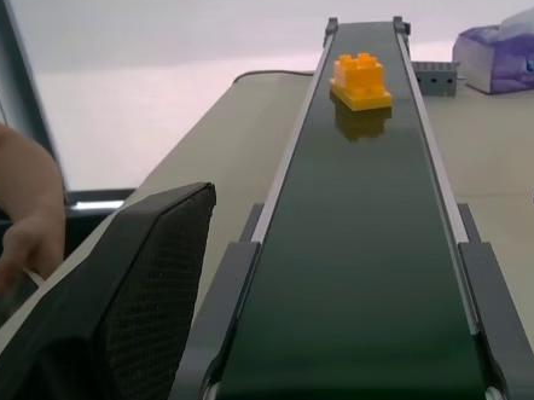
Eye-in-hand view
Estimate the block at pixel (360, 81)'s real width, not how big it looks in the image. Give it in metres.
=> 0.046
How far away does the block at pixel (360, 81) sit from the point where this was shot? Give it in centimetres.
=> 35.3
